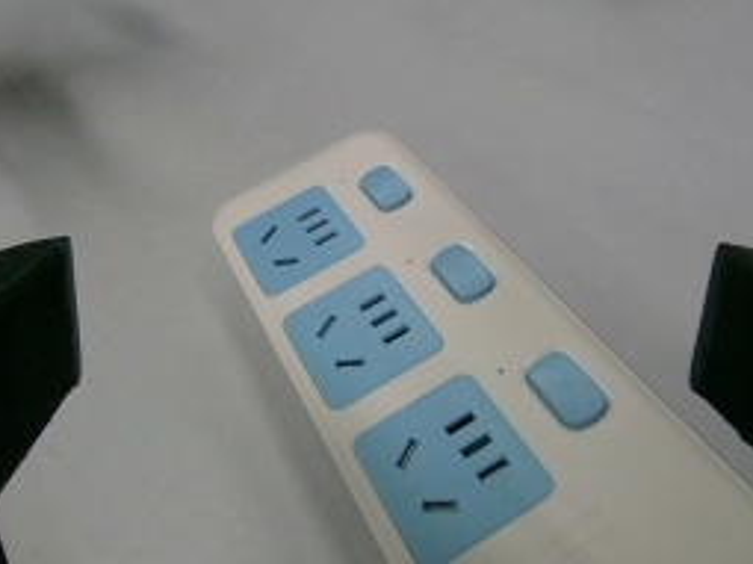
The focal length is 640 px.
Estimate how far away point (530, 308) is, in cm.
16.5
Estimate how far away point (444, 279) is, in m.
0.177
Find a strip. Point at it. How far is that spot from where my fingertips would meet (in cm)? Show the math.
Where the fingertips would meet: pixel (368, 246), depth ~ 11.2 cm
Strip: pixel (447, 355), depth ~ 16.2 cm
Forward = object depth - fingertip depth = 16.2 - 11.2 = 5.0 cm
Right of the fingertips ~ 2.4 cm
Down from the fingertips ~ 3.1 cm
Total distance = sqrt(forward**2 + right**2 + down**2) = sqrt(5.0**2 + 2.4**2 + 3.1**2) = 6.4 cm
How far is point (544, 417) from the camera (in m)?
0.146
